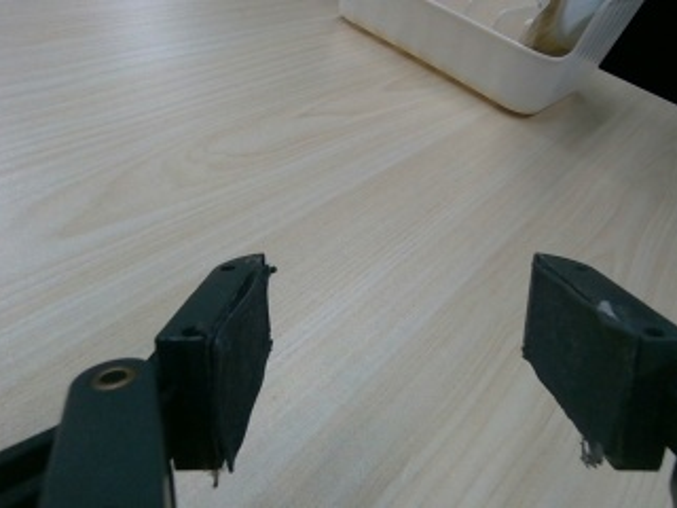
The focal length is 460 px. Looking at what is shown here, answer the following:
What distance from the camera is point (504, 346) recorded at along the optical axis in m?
0.199

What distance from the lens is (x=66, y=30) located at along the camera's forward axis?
1.072 feet

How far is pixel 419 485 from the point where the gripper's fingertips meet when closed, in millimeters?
82

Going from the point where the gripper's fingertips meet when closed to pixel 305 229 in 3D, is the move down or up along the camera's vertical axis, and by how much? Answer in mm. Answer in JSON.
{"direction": "up", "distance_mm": 20}

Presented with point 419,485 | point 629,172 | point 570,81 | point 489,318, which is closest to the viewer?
point 419,485

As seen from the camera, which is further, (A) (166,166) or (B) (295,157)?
(B) (295,157)

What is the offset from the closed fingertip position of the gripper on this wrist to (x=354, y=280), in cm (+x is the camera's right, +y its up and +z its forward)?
(-0.8, -0.5, 9.8)

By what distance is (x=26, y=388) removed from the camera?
0.155 meters

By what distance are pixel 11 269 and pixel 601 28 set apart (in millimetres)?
395

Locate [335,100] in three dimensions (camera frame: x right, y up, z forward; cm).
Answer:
(-0.2, 10.8, 32.5)

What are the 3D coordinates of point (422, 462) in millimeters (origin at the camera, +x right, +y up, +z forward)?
(29, -73, 158)

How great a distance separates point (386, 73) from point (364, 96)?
4.9 centimetres

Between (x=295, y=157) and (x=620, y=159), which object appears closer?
(x=295, y=157)

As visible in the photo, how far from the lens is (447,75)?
38.9cm

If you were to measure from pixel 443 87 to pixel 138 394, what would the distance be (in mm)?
362

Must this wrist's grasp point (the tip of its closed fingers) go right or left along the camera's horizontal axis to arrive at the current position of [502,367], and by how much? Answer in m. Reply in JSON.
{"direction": "right", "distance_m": 0.054}

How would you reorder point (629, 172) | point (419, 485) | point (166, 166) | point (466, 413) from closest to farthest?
point (419, 485)
point (466, 413)
point (166, 166)
point (629, 172)

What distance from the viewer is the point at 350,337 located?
189 mm

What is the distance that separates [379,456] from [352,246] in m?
0.101

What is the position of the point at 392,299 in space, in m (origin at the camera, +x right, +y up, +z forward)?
(0.025, -0.021, 0.207)

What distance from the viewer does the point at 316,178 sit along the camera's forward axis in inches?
10.17

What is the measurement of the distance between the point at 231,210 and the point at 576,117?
311 mm

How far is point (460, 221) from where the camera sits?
0.836 ft

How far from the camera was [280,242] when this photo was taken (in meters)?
0.220

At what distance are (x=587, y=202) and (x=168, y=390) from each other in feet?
0.973

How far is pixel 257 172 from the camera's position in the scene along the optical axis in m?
0.253

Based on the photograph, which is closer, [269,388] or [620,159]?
[269,388]
